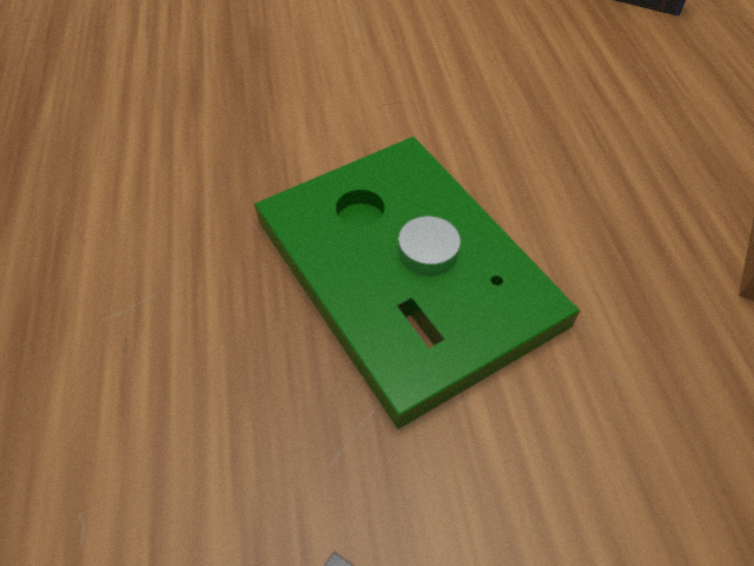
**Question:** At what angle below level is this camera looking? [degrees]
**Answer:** 54

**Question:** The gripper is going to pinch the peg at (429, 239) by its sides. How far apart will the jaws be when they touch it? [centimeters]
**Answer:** 2

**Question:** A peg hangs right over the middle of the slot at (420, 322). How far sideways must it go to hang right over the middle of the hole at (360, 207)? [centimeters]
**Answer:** 6

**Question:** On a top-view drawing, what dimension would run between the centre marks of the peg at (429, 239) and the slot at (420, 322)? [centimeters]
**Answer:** 3

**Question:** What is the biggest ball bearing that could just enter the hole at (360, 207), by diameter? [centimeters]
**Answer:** 2

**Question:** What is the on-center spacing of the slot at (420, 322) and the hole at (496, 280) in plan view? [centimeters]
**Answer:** 3

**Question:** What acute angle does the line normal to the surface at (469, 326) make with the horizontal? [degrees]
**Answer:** 90

